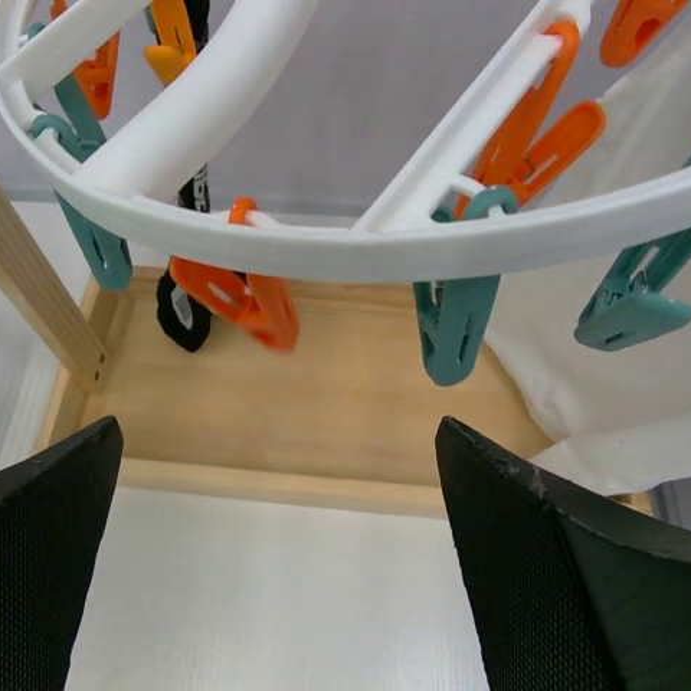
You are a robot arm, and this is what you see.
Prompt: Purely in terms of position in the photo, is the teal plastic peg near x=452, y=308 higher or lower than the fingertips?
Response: higher

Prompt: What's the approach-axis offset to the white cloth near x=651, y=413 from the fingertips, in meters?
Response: 0.144m

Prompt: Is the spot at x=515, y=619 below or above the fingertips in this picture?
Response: below

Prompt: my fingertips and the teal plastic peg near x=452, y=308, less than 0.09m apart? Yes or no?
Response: yes

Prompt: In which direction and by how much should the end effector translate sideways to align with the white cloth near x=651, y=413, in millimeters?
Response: right 266mm

